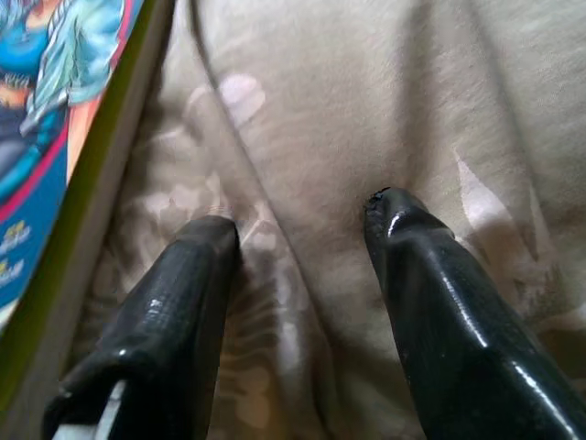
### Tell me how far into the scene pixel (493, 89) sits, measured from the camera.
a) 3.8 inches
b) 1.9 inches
a)

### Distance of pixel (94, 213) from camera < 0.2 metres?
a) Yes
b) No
a)

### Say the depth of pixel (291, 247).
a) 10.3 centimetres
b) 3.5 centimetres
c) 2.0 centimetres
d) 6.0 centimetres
a)

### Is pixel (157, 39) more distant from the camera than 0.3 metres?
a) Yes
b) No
b)

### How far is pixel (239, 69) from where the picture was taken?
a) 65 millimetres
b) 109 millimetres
b)

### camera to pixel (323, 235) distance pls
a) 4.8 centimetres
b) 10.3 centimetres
b)

